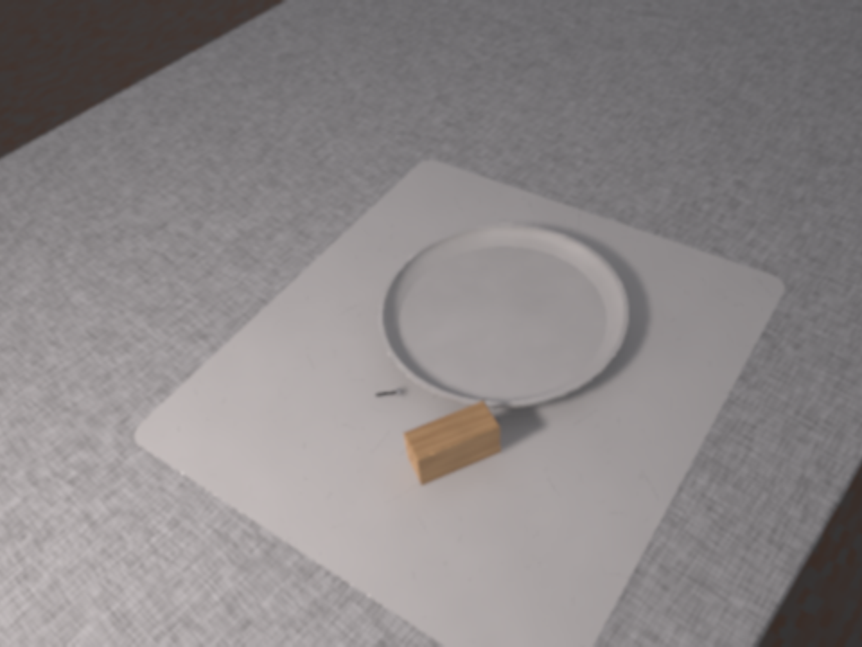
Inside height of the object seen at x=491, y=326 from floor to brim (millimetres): 12
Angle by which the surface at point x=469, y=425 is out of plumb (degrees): 89
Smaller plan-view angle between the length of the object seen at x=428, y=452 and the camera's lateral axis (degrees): 23
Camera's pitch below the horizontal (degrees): 47
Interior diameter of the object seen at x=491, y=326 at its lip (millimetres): 188
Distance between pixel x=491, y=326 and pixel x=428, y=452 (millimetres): 144
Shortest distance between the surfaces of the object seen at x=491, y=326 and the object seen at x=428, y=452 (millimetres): 8
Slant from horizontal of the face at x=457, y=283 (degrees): 0
